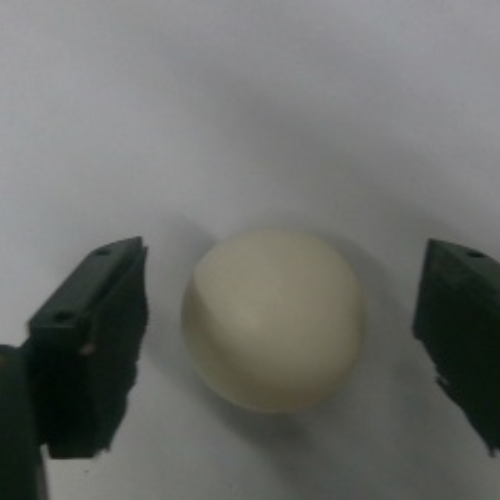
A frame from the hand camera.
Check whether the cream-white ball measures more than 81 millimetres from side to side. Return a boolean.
false
